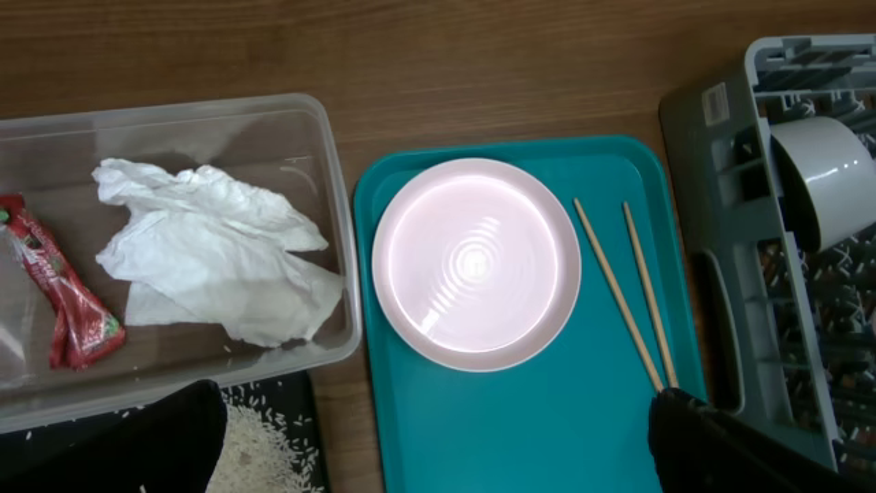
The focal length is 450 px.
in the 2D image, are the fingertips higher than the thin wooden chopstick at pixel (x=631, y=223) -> No.
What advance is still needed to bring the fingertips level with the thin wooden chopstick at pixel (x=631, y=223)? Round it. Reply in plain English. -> Depth-wise, along the approach, the thin wooden chopstick at pixel (x=631, y=223) lies in front of the fingers by 13 inches.
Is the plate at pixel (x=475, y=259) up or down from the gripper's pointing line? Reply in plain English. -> In the gripper's own frame, pointing straight at the plate at pixel (x=475, y=259) requires the gripper to move down.
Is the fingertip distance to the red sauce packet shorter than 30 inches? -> yes
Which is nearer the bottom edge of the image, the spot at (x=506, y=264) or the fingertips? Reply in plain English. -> The fingertips are nearer the bottom of the image than the spot at (x=506, y=264).
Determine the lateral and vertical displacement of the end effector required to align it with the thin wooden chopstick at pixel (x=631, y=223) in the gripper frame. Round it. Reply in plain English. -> To line the gripper up with the thin wooden chopstick at pixel (x=631, y=223) in its own frame, it should move 8 inches right and 4 inches down.
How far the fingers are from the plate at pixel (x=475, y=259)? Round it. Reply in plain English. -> Right now, the plate is 12 inches from the gripper tips.
